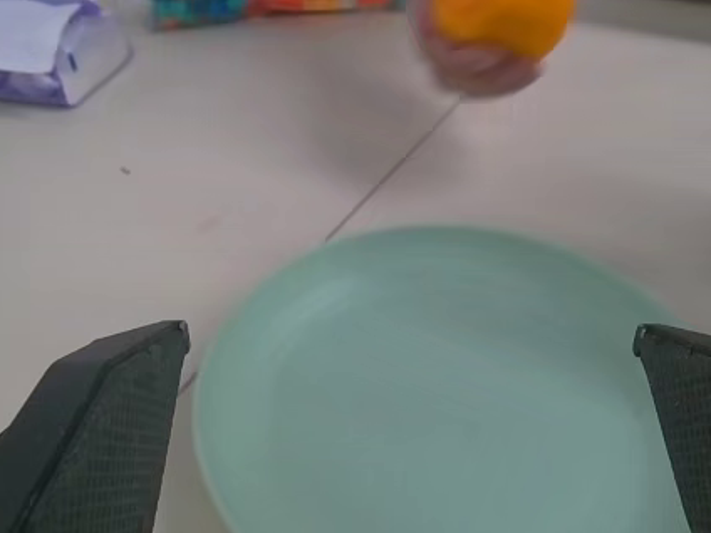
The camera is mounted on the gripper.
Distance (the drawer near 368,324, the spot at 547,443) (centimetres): No drawer visible.
the plate near 445,433 distance from lens (centimetres): 25.4
